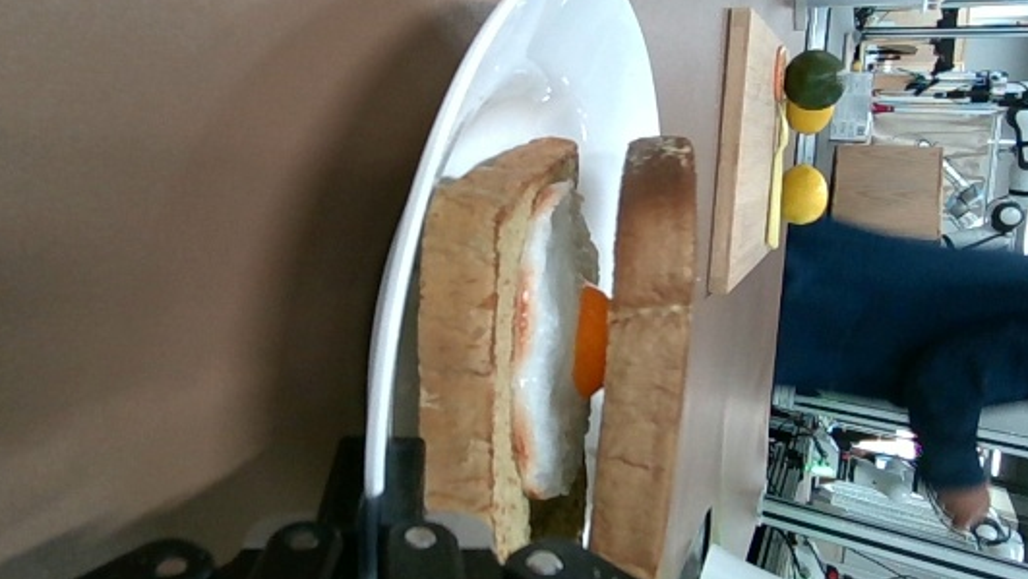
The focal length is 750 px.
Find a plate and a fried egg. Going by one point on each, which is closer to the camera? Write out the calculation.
Plate: at (554, 53), depth ≈ 23.0 cm
Fried egg: at (554, 345), depth ≈ 19.0 cm
Comparison: 19.0 < 23.0
Closer to the camera: fried egg
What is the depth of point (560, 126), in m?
0.250
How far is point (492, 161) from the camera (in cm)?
18.8
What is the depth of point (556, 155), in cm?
20.1
